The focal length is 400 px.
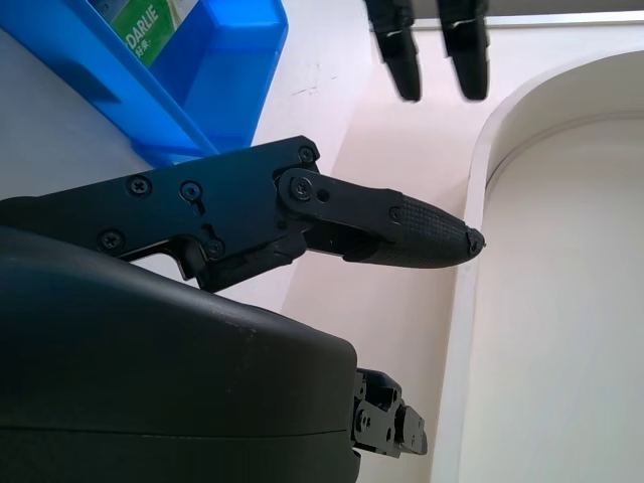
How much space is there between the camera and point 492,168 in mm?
974

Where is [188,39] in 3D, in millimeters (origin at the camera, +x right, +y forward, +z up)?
(-120, 331, 171)

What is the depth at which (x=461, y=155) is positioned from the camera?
106.1 cm

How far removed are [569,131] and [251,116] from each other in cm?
94.8

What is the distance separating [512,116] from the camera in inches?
36.81

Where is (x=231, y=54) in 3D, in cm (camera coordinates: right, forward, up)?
(-8.7, 34.6, 16.5)

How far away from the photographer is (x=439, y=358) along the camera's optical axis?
0.862 metres

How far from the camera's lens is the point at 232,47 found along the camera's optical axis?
0.349 meters

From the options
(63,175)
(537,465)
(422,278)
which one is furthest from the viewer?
(422,278)

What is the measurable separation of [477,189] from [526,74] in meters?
0.450

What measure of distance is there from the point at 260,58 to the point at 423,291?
69.8cm

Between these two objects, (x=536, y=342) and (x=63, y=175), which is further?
(x=536, y=342)

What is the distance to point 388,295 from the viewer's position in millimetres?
942

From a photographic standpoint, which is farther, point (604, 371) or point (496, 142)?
point (496, 142)

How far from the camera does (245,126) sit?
319mm

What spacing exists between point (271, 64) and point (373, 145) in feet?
2.782

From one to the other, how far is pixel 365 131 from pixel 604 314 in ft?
2.498

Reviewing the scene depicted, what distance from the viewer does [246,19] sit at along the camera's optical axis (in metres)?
0.347

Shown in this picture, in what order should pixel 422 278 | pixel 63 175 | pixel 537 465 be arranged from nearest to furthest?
pixel 63 175 < pixel 537 465 < pixel 422 278

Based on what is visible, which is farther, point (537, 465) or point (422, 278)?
point (422, 278)

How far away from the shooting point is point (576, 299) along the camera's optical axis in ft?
2.689

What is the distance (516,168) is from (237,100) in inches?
34.87

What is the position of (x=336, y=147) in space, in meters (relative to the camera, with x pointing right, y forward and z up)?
(0.012, 0.759, 0.182)
